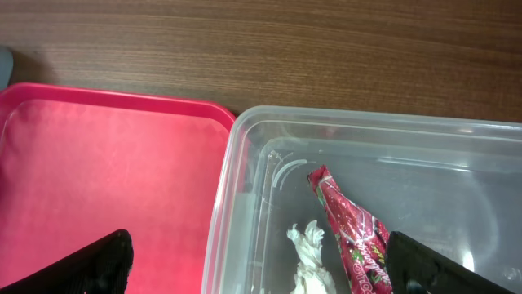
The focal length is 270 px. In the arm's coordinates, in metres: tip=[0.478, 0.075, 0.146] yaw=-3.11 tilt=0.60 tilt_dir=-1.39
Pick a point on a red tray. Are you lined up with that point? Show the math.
Red tray: pixel (111, 155)
Spot straight below the gripper: (275, 211)
Gap right in the picture ≈ -0.171 m
Gap up in the picture ≈ 0.053 m
Picture right, in the arm's axes = (cos(yaw), sin(yaw)) = (cos(-3.11), sin(-3.11)) = (-1.000, -0.032)
Picture up, in the arm's axes = (-sin(yaw), cos(yaw)) = (0.032, -1.000)
Move = gap right * picture right + gap up * picture up = -0.171 * (-1.000, -0.032) + 0.053 * (0.032, -1.000) = (0.173, -0.048) m
New position = tip + move = (0.478, 0.075) + (0.173, -0.048) = (0.651, 0.027) m
Length of the move = sqrt(0.173^2 + (-0.048)^2) = 0.180 m
Lined up (within 0.02 m)? 0.180 >= 0.02, so no
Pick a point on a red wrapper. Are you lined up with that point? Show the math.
Red wrapper: pixel (361, 233)
Spot straight below the gripper: (275, 211)
Gap right in the picture ≈ 0.070 m
Gap up in the picture ≈ -0.015 m
Picture right, in the arm's axes = (cos(yaw), sin(yaw)) = (cos(-3.11), sin(-3.11)) = (-1.000, -0.032)
Picture up, in the arm's axes = (-sin(yaw), cos(yaw)) = (0.032, -1.000)
Move = gap right * picture right + gap up * picture up = 0.070 * (-1.000, -0.032) + (-0.015) * (0.032, -1.000) = (-0.070, 0.013) m
New position = tip + move = (0.478, 0.075) + (-0.070, 0.013) = (0.408, 0.088) m
Length of the move = sqrt((-0.070)^2 + 0.013^2) = 0.071 m
Lined up (within 0.02 m)? 0.071 >= 0.02, so no
